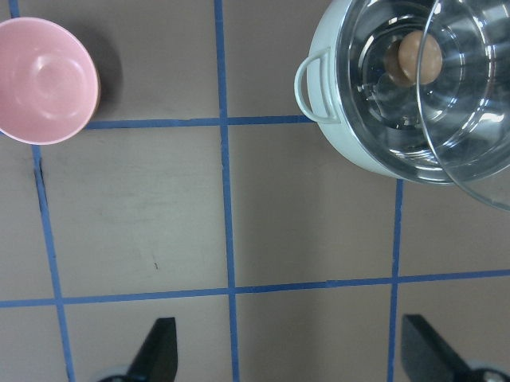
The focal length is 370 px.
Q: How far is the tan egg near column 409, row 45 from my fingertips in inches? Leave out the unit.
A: 14.2
